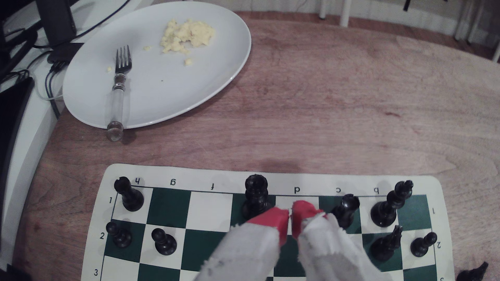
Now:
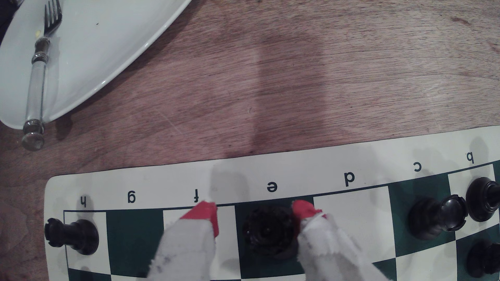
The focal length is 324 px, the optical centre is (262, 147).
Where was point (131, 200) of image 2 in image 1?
[172, 183]
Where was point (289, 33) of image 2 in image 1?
[278, 114]
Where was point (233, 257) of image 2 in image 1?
[227, 219]
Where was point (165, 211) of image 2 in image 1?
[192, 192]
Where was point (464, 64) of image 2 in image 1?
[385, 140]
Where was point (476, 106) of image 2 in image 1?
[387, 164]
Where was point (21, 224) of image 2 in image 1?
[73, 188]
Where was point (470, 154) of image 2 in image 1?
[377, 188]
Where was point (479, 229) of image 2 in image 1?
[381, 231]
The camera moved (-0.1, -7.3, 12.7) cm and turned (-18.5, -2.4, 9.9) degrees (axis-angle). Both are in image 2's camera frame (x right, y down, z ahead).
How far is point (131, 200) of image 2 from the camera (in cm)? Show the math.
Match in image 1: (172, 183)
Lens distortion: too large to triangulate
Depth ~ 15.6 cm
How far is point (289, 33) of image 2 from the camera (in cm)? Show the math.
Match in image 1: (278, 114)
Lens distortion: too large to triangulate
Depth ~ 17.6 cm
